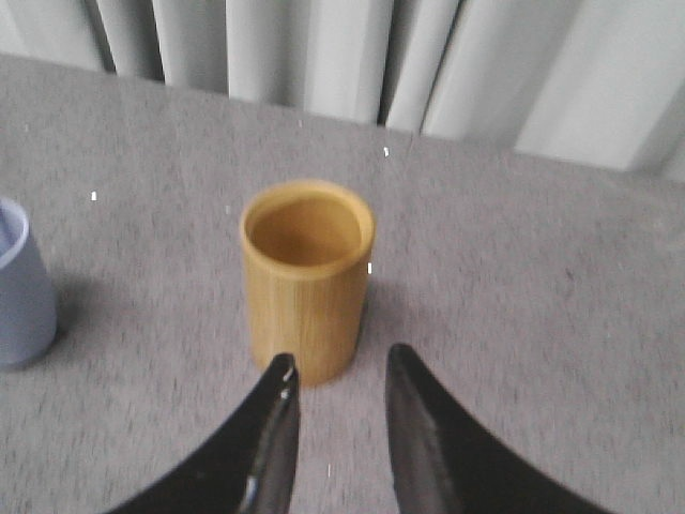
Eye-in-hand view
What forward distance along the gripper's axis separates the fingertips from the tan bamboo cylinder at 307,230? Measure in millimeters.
About 236 mm, forward only.

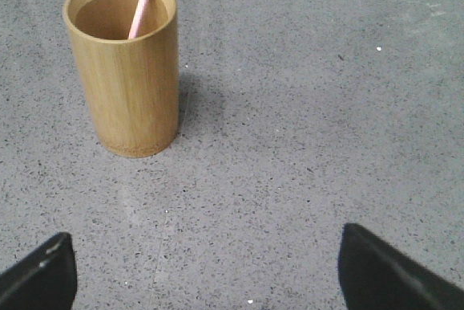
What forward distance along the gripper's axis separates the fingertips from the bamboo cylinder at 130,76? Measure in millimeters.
About 180 mm, forward only.

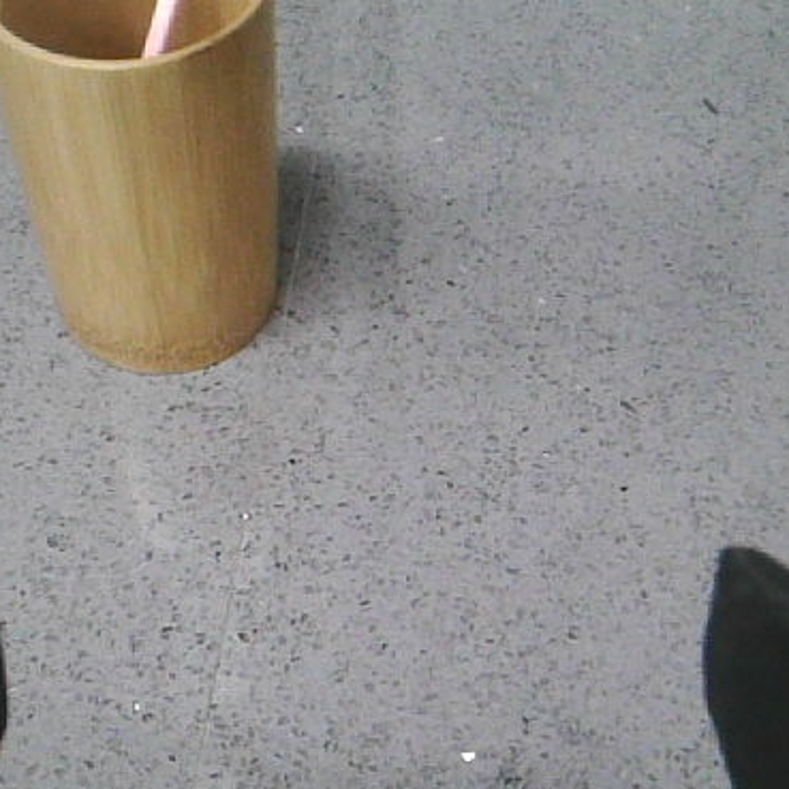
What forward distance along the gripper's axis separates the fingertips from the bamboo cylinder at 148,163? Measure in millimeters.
About 182 mm, forward only.

